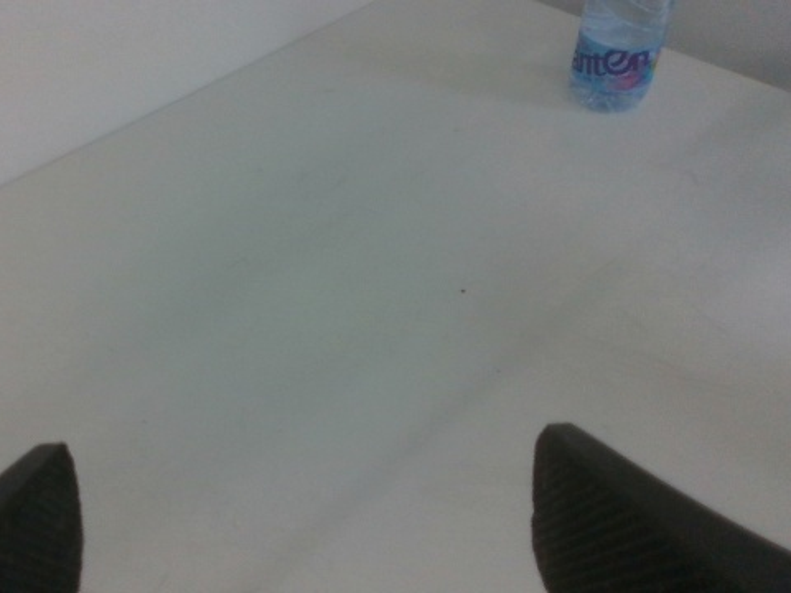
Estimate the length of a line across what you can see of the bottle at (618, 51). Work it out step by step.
Actual size ≈ 6.1 cm
Edge pixels: (576, 43), (657, 60)
Size in pixels = √((657 - 576)² + (60 - 43)²) = 83 px
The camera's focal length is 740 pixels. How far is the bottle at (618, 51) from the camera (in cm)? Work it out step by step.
Distance = focal length × actual size / size in pixels = 740 × 6.1 / 83 = 54.4 cm
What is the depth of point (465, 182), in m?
0.565
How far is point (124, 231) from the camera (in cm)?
55.9
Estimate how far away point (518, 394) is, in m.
0.428
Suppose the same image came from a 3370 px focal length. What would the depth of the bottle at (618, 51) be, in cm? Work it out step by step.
Distance = focal length × actual size / size in pixels = 3370 × 6.1 / 83 = 247.7 cm
